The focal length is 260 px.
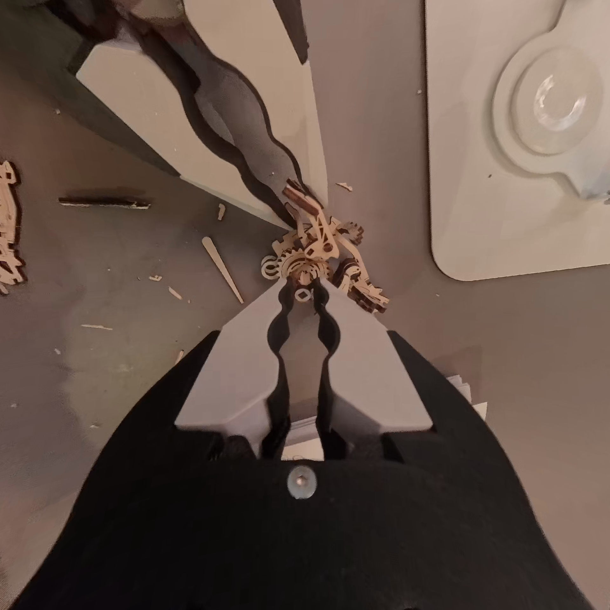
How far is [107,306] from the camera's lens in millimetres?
188

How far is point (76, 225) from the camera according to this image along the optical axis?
0.177m

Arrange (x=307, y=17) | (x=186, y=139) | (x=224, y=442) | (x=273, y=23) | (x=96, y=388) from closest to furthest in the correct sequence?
(x=224, y=442), (x=273, y=23), (x=186, y=139), (x=307, y=17), (x=96, y=388)

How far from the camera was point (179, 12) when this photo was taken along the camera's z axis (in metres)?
0.098

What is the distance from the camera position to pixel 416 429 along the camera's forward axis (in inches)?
2.48

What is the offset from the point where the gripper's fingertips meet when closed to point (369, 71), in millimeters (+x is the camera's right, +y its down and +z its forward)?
(42, -141, 19)

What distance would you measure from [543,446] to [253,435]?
0.294 m

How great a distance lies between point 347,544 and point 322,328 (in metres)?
0.072

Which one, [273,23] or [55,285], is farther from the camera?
[55,285]

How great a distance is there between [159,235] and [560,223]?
0.296 m

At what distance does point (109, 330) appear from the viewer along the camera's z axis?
0.628ft

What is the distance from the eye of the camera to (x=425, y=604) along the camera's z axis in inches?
1.44

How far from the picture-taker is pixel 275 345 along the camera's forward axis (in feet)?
0.316

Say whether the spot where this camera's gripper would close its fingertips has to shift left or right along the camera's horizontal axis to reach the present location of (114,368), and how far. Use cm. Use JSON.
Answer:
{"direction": "left", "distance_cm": 14.7}

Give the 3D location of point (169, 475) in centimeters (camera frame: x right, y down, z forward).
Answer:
(-2.8, 3.6, 5.3)

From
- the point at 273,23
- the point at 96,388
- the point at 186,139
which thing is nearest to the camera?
the point at 273,23

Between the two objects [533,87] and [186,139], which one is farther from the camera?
[533,87]

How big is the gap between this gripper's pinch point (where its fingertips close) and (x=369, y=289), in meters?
0.045

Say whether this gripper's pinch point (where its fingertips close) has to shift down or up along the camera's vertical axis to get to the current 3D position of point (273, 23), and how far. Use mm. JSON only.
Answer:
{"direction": "up", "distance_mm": 76}

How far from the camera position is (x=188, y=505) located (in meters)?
0.046

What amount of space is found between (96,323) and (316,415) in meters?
0.183

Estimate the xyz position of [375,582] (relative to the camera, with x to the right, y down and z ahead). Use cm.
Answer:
(1.1, 4.2, 3.8)

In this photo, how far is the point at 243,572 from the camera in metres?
0.039

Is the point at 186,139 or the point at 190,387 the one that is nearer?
the point at 190,387

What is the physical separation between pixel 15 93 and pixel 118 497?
251mm

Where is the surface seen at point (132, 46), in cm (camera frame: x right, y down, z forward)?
(-5.8, -8.7, 8.6)

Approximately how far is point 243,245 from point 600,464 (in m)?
0.376
